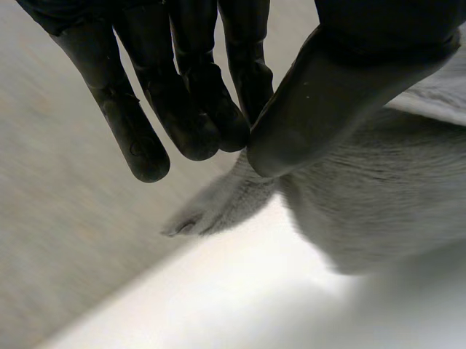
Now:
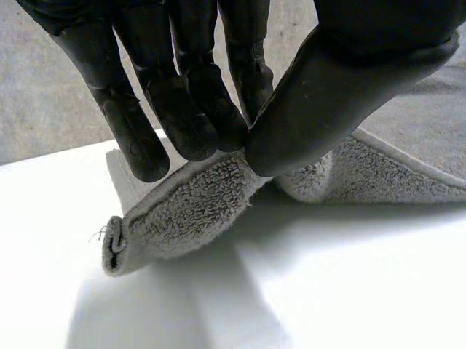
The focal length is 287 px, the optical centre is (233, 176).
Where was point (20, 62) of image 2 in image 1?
[22, 259]
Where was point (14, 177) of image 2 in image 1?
out of view
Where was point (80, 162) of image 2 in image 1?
[99, 336]
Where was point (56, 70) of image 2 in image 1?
[56, 252]
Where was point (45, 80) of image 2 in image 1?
[48, 264]
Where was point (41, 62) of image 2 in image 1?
[41, 251]
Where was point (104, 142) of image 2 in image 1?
[116, 298]
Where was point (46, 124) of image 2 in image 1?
[58, 303]
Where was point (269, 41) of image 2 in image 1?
hidden
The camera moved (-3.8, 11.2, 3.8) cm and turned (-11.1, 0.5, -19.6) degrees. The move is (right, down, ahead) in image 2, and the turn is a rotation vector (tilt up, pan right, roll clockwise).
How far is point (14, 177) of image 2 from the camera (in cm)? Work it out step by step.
In image 1: out of view, so can't triangulate
Estimated depth ≈ 46.8 cm
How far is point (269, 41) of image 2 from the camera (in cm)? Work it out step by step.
In image 1: hidden, so can't triangulate
Estimated depth ≈ 64.3 cm
